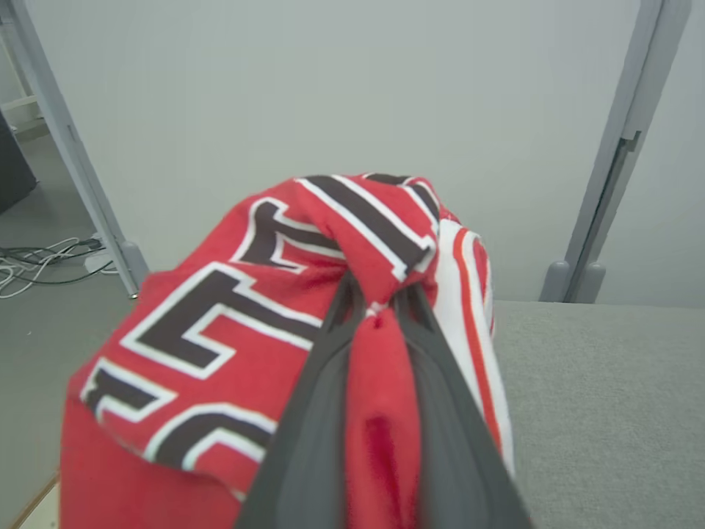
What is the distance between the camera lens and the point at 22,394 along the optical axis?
0.918 meters

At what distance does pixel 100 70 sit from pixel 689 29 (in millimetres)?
972

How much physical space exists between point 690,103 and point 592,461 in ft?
1.900

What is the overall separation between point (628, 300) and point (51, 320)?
1.546 m

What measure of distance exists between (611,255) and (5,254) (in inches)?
78.71

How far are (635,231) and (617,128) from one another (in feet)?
0.713

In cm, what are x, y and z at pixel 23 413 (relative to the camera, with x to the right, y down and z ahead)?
(-76.0, 34.4, 87.7)

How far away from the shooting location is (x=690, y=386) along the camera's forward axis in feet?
1.022

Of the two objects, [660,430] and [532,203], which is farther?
[532,203]

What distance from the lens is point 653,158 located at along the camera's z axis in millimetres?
554

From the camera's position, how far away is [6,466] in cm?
77.2

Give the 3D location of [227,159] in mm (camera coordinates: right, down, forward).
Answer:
(-246, -207, 731)

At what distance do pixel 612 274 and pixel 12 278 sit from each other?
182.8cm

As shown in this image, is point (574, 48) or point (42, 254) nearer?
point (574, 48)

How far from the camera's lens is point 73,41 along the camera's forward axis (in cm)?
65.4

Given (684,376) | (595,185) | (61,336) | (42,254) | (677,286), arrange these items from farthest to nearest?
1. (42,254)
2. (61,336)
3. (677,286)
4. (595,185)
5. (684,376)

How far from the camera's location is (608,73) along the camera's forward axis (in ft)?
1.645

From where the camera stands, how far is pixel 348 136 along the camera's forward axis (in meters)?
0.651

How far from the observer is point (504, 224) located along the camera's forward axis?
688 millimetres

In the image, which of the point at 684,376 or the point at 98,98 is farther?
the point at 98,98

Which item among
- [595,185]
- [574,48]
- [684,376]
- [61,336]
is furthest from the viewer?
[61,336]

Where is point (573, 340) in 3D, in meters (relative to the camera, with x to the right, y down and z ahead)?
(0.247, 0.086, 0.381)

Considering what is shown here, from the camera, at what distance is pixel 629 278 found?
2.288ft
